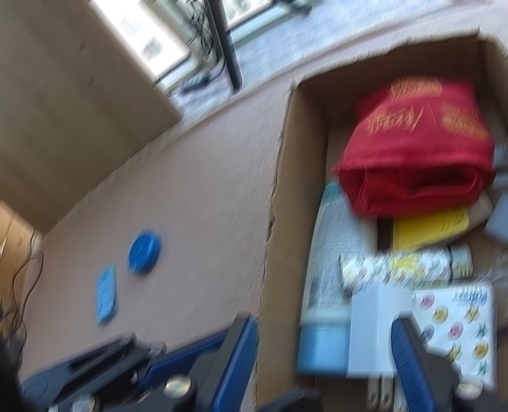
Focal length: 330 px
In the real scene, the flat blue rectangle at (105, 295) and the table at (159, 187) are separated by 16.4 cm, point to point.
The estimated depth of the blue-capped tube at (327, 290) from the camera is 19.2 cm.
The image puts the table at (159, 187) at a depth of 45.7 cm.
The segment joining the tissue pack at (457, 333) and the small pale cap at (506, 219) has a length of 8.4 cm.
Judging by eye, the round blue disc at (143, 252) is 37.8 cm from the camera.
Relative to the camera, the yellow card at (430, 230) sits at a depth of 18.1 cm.
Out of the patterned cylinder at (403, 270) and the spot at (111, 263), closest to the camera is the patterned cylinder at (403, 270).
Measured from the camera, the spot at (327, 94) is 27.5 cm away.
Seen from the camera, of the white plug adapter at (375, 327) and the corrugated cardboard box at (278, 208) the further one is the corrugated cardboard box.
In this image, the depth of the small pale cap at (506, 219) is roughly 16.3 cm.
